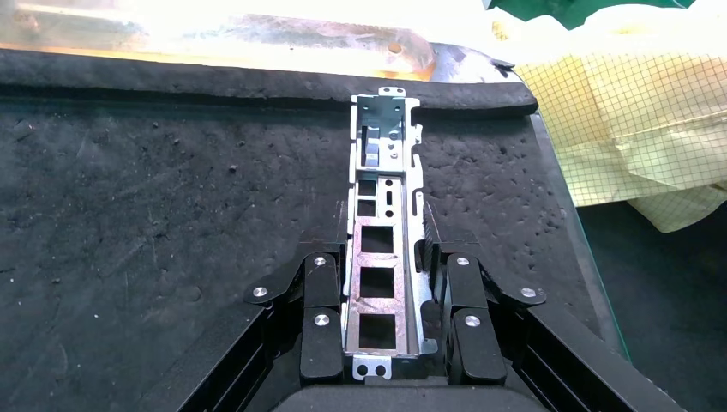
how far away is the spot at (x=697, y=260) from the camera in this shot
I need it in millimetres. Approx. 318 mm.
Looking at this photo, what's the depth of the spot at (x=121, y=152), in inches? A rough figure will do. Approx. 7 in.
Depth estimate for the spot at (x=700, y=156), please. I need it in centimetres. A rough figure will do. Approx. 27 cm.
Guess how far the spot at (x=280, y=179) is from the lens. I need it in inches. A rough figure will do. Approx. 7 in.
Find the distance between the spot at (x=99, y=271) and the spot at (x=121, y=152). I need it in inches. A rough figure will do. Approx. 2 in.
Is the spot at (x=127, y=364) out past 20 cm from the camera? No.
